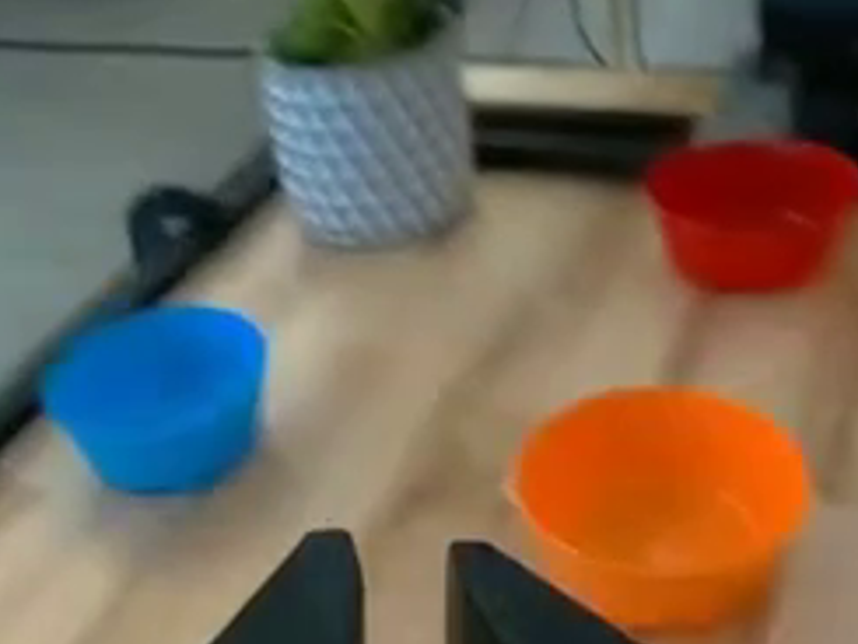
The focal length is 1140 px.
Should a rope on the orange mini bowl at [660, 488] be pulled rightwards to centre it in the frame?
no

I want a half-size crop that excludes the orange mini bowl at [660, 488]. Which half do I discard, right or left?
right

